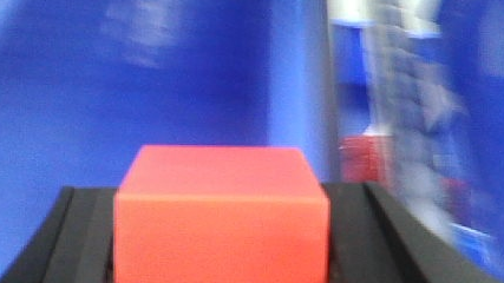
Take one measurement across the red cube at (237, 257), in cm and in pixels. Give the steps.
Real span ≈ 3.3 cm
Endpoints: (113, 257), (327, 257)
Apparent span = 327 − 113 = 214 px
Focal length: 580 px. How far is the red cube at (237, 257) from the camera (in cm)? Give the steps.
Distance from the camera = focal length × real span / apparent span = 580 × 3.3 / 214 = 8.9 cm
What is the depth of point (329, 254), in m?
0.092
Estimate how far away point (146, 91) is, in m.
0.531
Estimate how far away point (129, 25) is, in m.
0.595
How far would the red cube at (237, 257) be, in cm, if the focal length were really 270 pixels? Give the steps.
Distance from the camera = focal length × real span / apparent span = 270 × 3.3 / 214 = 4.2 cm
